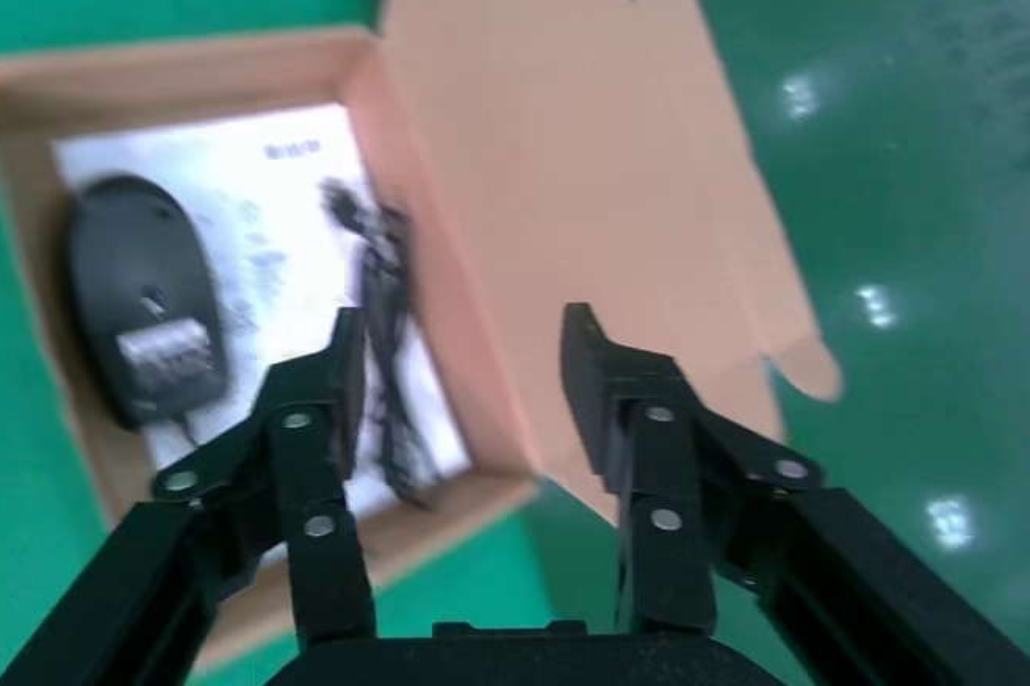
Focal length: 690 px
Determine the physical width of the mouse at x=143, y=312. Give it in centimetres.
5.4 cm.

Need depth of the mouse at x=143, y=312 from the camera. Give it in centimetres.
27.5 cm.

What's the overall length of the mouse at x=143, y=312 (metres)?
0.105 m.

